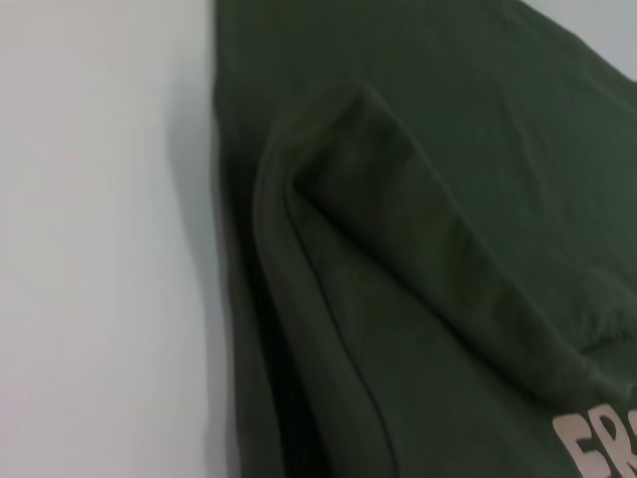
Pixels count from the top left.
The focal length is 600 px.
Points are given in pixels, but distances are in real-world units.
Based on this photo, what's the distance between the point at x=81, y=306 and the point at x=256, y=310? 6.1 cm
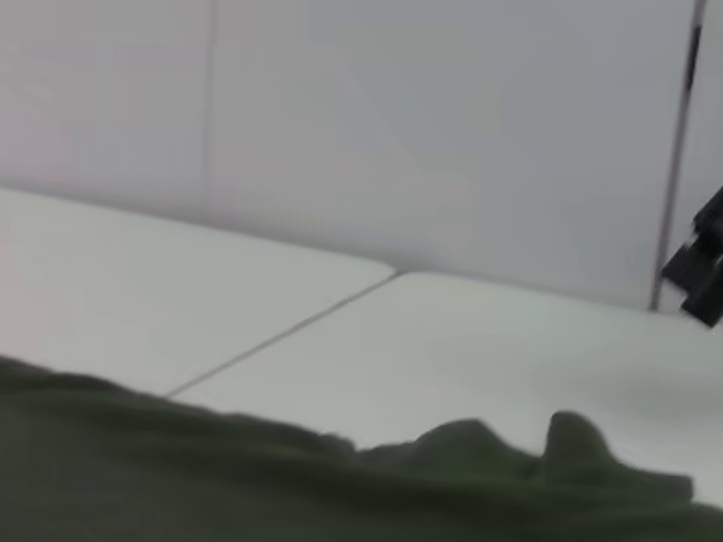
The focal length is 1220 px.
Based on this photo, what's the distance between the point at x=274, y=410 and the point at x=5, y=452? 14.8 cm
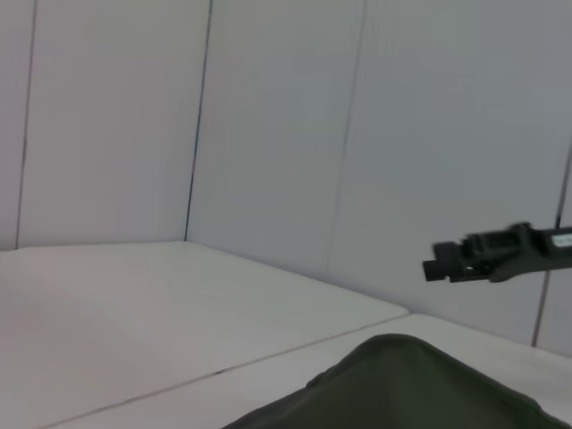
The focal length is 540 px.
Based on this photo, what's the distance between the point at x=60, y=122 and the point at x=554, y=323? 85.9 cm
